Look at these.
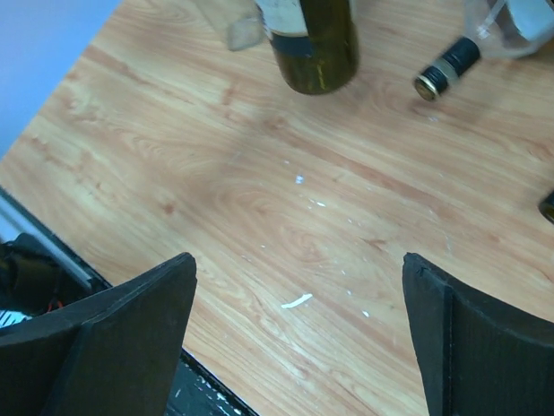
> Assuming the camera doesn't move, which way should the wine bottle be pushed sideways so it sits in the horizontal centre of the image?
left
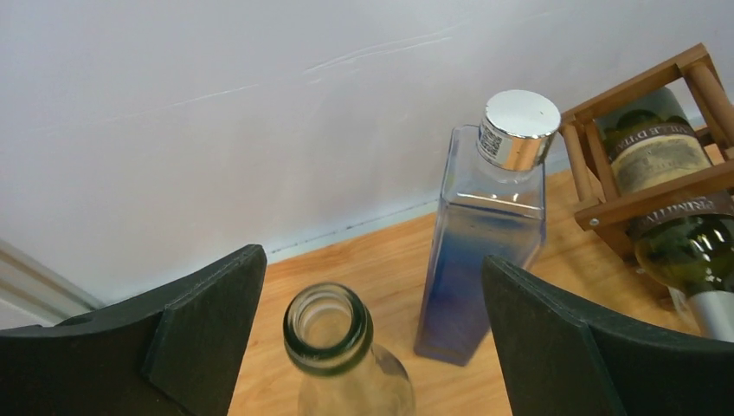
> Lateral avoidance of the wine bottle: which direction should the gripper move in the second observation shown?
left
